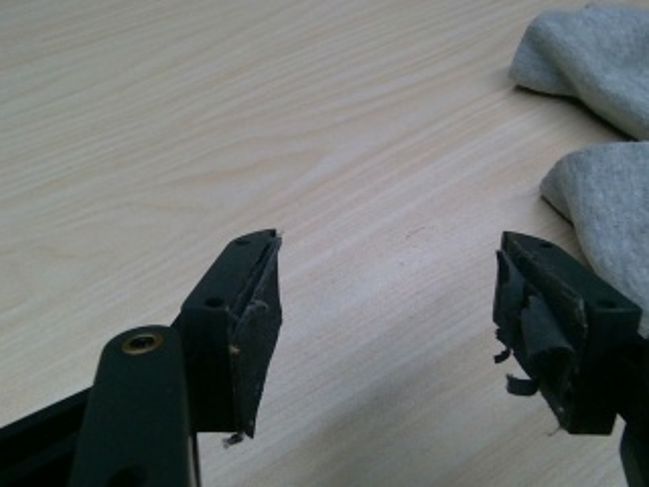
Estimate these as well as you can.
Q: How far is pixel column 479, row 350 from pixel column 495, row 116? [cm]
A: 11.8 cm
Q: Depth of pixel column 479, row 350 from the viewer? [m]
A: 0.139 m
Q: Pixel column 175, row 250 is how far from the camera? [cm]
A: 17.4 cm
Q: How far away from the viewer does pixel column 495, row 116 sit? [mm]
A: 203 mm
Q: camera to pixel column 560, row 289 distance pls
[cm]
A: 7.6 cm
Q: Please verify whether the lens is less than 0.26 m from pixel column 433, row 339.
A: Yes
